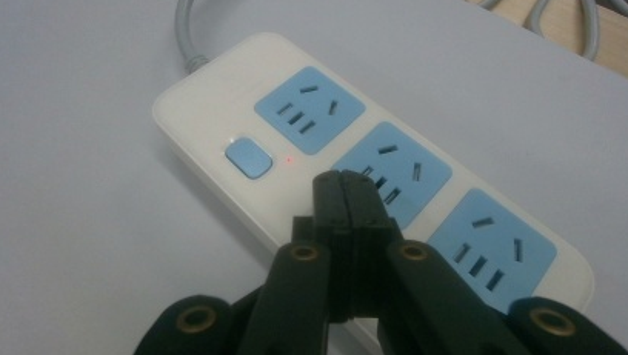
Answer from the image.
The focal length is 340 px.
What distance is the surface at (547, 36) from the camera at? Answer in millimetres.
About 237 mm
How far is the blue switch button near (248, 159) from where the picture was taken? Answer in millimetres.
About 126 mm
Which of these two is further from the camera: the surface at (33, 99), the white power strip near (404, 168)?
The surface at (33, 99)
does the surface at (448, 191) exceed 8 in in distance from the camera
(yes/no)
No
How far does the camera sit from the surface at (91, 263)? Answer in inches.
About 5.3 in
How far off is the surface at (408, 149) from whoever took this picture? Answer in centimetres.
About 12.9 cm
